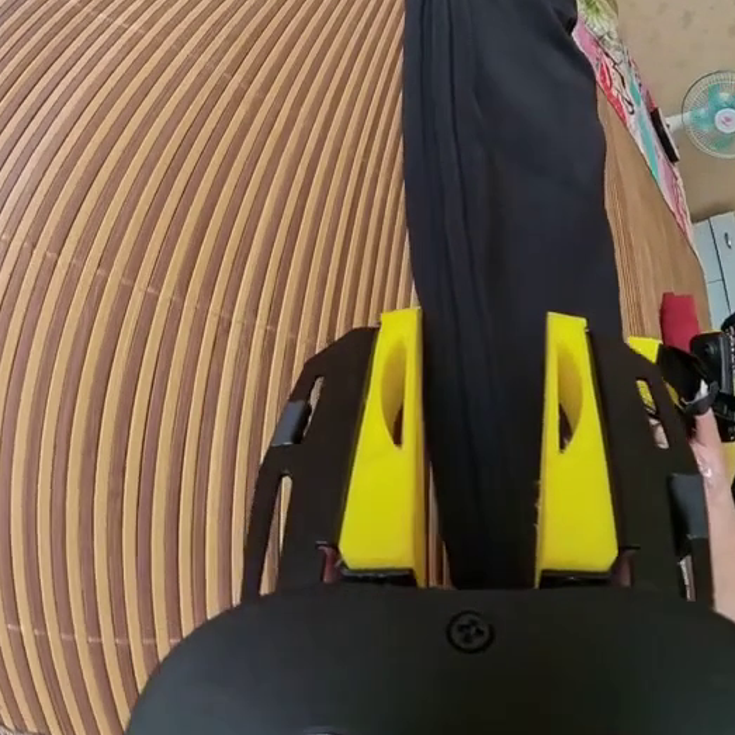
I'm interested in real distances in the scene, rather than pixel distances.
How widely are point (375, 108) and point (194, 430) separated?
211 millimetres

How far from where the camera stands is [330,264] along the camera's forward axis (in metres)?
0.20

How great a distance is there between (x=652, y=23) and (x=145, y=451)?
1957 mm

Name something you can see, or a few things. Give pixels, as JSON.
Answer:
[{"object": "bamboo mat", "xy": [89, 198]}]

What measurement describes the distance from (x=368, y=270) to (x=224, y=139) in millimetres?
98

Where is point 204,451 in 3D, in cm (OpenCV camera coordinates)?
(-6.5, 3.3, 15.4)

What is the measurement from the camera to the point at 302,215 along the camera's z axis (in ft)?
0.62

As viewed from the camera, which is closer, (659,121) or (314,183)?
(314,183)

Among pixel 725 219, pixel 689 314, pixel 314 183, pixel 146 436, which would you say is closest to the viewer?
pixel 146 436

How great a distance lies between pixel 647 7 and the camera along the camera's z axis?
0.84m

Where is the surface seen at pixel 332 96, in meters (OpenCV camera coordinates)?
(-0.031, -0.156, 0.204)

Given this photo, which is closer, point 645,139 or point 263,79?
point 263,79

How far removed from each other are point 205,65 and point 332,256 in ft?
0.39

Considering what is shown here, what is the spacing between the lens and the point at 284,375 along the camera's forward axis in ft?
0.58

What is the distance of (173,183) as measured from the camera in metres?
0.15

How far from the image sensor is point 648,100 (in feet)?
3.76

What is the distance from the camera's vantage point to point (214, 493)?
15.3 cm

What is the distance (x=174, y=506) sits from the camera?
0.14 metres
